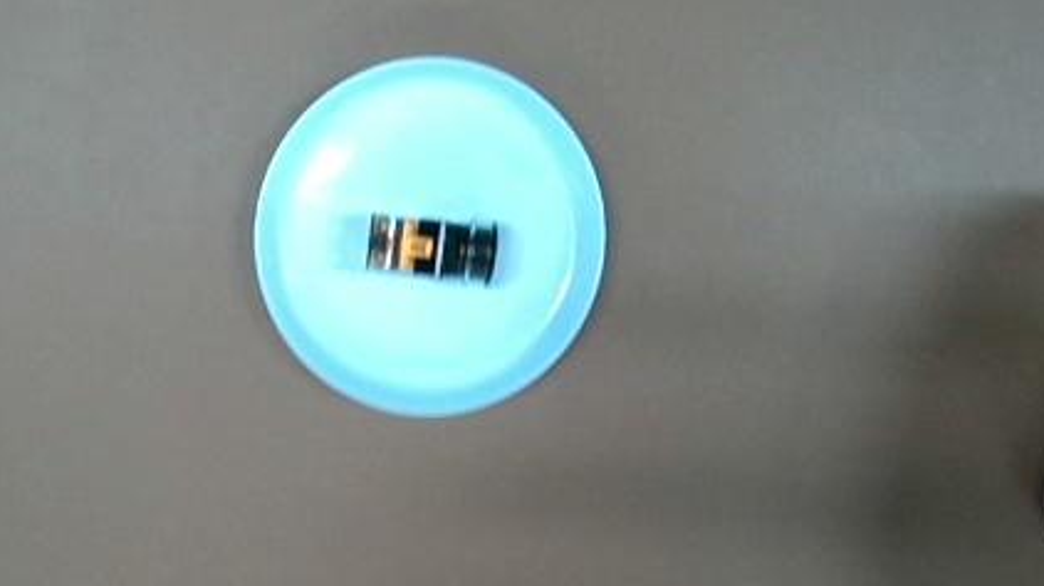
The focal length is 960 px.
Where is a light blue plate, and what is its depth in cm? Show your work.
Position in the image: (421, 137)
Edge pixels: (430, 58), (430, 414)
Apparent size = 414 - 58 = 356 px
True size ≈ 18.6 cm
Distance = focal length × true size / apparent size = 960 × 18.6 / 356 = 50.2 cm
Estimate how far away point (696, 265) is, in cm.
52.3
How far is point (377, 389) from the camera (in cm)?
53.4
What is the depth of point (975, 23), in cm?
48.9
